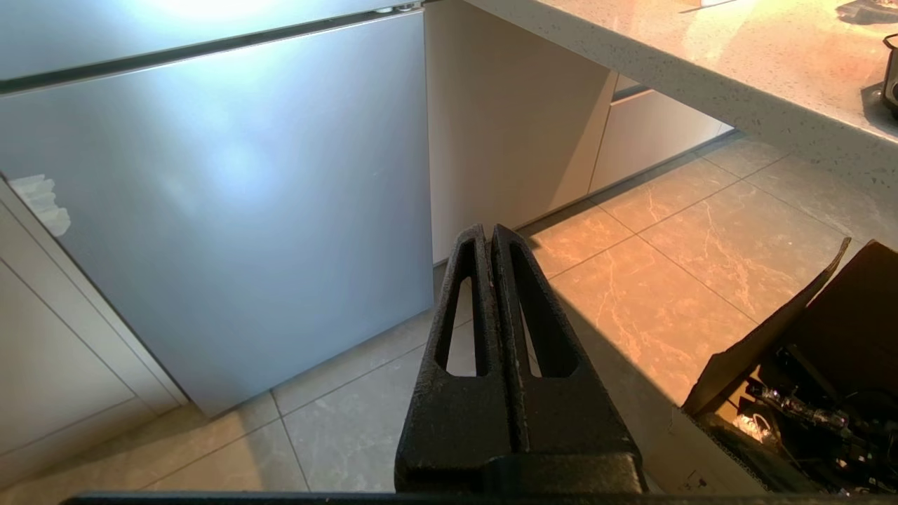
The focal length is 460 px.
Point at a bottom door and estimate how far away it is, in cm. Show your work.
Position in the image: (231, 203)
Endpoints: (77, 261), (428, 190)
Span in pixels = √((428 − 77)² + (261 − 190)²) = 358 px
Physical span ≈ 60.6 cm
Distance from the camera = focal length × physical span ÷ span in pixels = 460 × 60.6 ÷ 358 = 77.9 cm
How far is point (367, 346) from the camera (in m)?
1.195
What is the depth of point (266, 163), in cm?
74.4
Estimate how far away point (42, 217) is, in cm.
62.0
